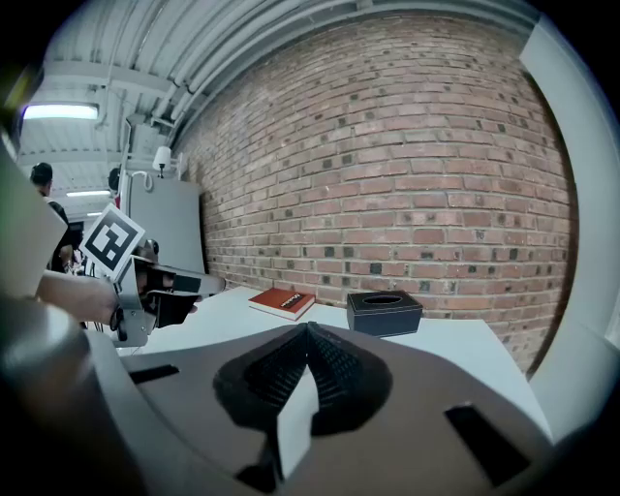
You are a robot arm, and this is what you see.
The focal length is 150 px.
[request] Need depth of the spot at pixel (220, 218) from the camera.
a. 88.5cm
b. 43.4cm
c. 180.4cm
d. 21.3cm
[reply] a. 88.5cm
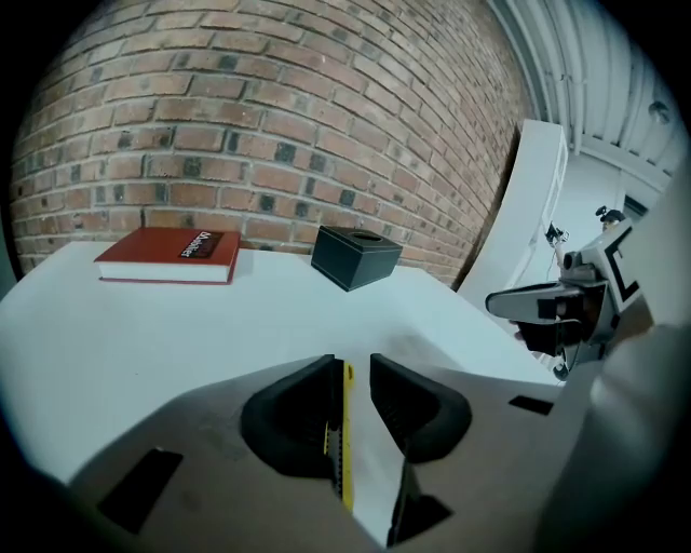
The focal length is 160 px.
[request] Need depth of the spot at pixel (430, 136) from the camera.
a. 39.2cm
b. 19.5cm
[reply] a. 39.2cm
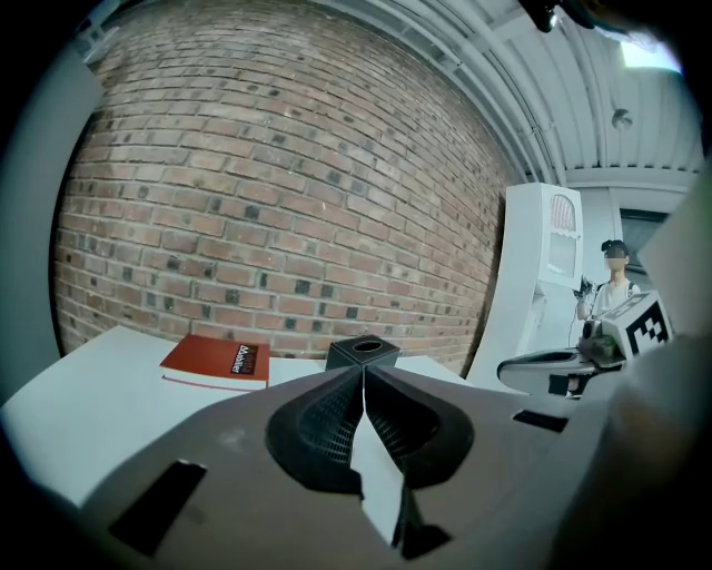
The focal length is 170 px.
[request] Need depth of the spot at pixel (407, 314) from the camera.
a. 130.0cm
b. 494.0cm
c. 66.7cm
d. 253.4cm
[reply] c. 66.7cm
